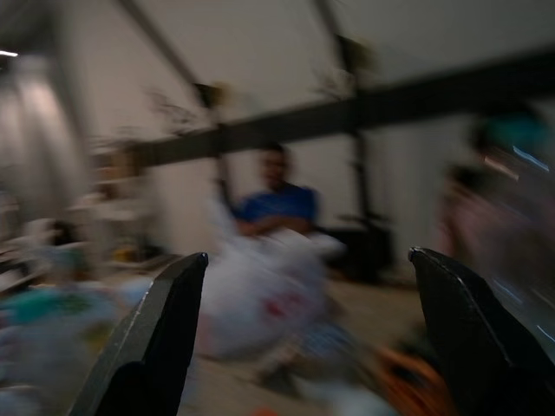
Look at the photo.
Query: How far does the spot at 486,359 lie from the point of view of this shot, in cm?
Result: ~7.0 centimetres.
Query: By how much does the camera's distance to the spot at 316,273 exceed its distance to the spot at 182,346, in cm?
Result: ~47.3 centimetres.
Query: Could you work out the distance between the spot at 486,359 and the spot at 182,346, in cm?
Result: ~6.6 centimetres.
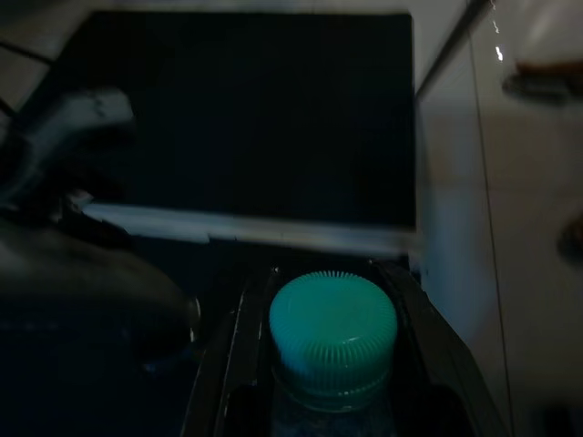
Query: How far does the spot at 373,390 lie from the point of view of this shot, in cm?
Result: ~7.4 centimetres.
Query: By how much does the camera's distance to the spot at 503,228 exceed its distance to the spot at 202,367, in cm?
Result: ~81.5 centimetres.
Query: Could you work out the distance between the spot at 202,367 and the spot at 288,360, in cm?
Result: ~1.7 centimetres.
